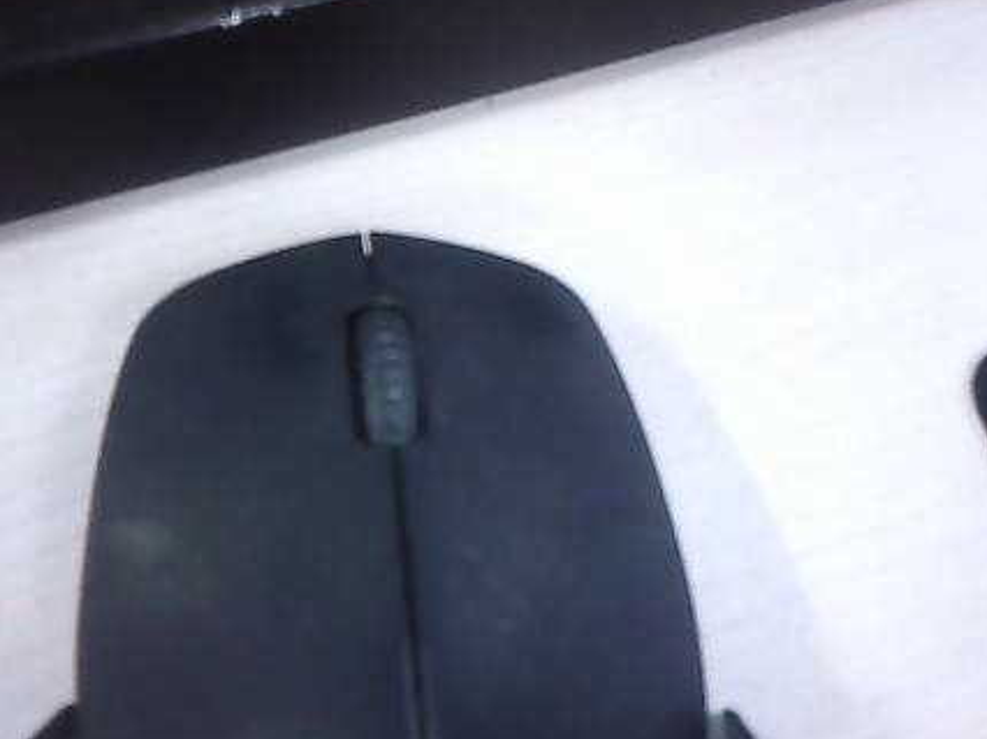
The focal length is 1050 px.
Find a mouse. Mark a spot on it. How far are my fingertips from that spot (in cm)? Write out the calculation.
Where the fingertips would meet: at (396, 727), depth: about 9.5 cm
Mouse: at (390, 622), depth: about 9.2 cm
Ahead = object depth - fingertip depth = 9.2 - 9.5 = -0.3 cm
Right of the fingertips: about 0.0 cm
Down from the fingertips: about -1.0 cm
Straight-line distance = sqrt(ahead^2 + right^2 + down^2) = sqrt((-0.3)^2 + 0.0^2 + (-1.0)^2) = 1.0 cm
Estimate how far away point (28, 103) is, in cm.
12.2
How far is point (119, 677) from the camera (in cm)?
9.2
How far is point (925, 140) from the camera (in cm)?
16.8
